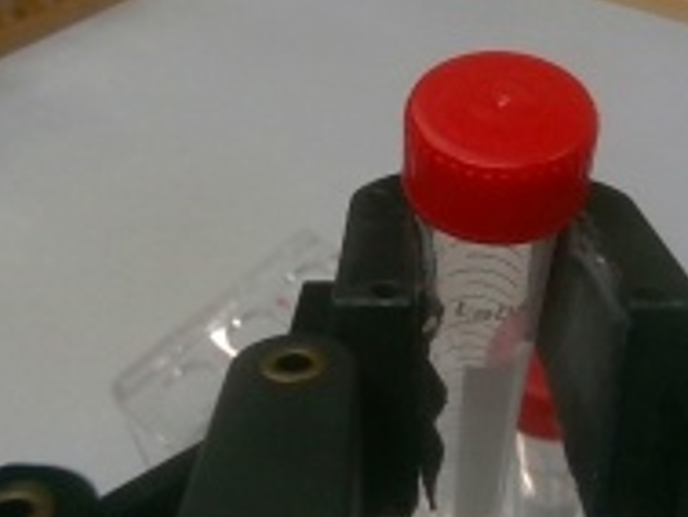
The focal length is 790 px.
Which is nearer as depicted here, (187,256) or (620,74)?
(187,256)

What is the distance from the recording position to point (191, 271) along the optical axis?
13.99 inches

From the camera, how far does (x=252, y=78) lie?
1.537 feet

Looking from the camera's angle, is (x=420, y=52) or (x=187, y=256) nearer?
(x=187, y=256)

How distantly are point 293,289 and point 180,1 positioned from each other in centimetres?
37.6

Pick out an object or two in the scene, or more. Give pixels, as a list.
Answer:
- tube [493, 293]

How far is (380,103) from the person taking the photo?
0.44m

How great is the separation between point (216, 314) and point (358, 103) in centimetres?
23.2

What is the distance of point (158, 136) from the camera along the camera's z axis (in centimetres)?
43.4

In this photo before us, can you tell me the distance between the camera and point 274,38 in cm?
50.0

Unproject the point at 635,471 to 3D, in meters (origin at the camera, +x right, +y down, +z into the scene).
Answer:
(0.029, 0.021, 0.077)

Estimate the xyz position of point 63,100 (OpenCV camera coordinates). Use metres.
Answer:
(-0.163, -0.093, 0.470)

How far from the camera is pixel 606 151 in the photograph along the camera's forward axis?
0.39 metres

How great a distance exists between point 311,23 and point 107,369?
11.14 inches

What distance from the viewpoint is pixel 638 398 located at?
0.242 ft

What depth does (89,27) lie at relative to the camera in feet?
1.76

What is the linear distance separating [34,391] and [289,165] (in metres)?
0.16

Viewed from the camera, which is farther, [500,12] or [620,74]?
[500,12]
